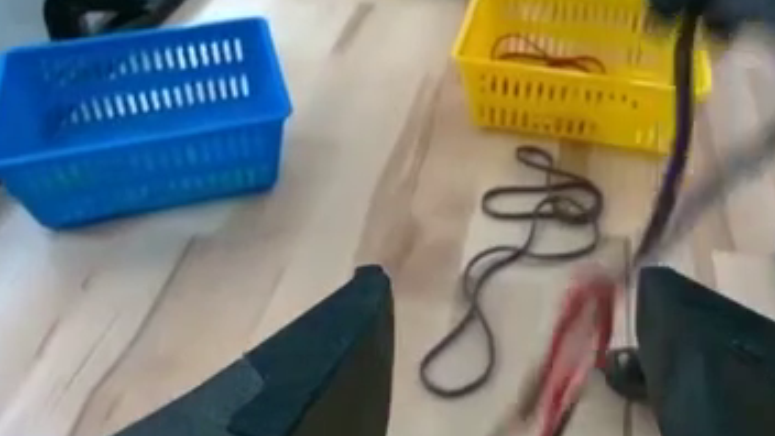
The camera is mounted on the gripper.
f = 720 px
- If this photo were printed as a transparency, would the blue basket located at (135, 117) appear on the left or right when viewed face-up?
- Left
- Does the right side of the frame lie nearer to the blue basket located at (135, 117) than the left side does?
- No
